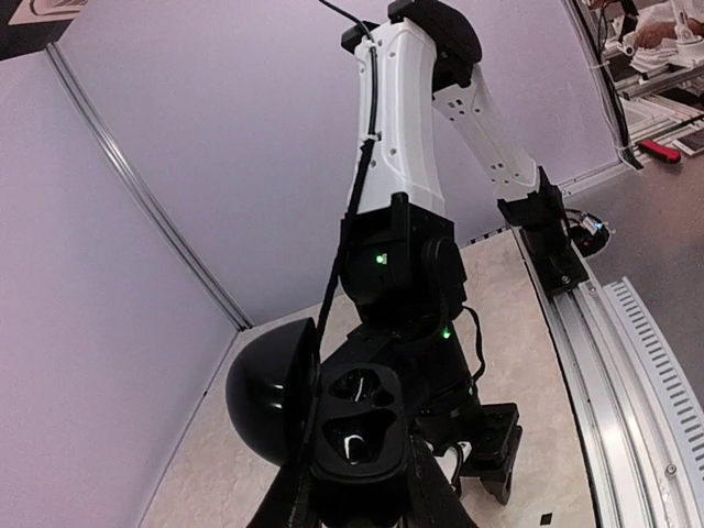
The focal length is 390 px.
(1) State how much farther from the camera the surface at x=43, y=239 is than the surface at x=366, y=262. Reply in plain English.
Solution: It's 325 mm farther away.
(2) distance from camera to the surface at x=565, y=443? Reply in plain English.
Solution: 323 mm or so.
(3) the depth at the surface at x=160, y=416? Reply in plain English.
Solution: Around 714 mm.
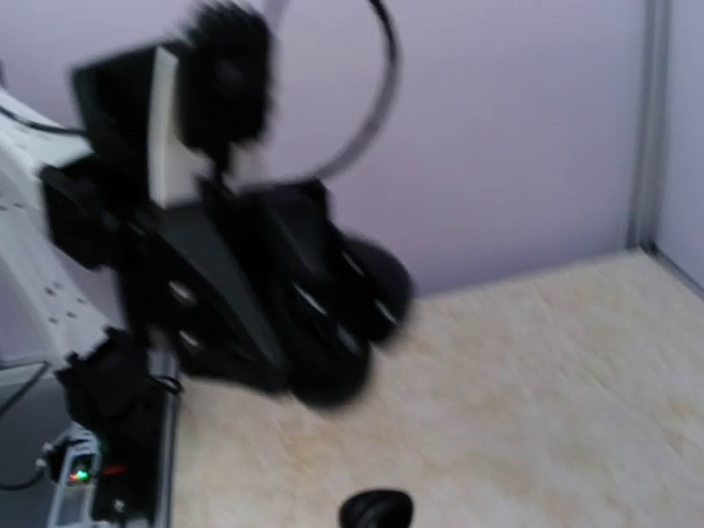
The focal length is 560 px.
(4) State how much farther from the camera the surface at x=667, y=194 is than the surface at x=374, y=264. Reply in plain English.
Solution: It's 627 mm farther away.
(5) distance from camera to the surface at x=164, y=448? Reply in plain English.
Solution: 585 mm or so.
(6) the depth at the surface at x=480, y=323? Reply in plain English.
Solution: Around 719 mm.
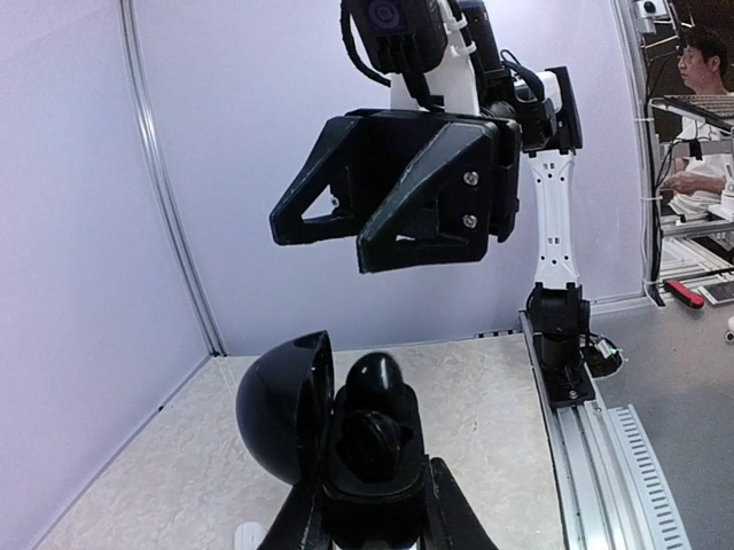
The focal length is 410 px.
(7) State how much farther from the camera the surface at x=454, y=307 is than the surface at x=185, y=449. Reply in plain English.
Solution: It's 243 mm farther away.
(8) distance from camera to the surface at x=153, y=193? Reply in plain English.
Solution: 839 mm or so.
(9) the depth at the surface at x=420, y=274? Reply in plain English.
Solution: Around 819 mm.
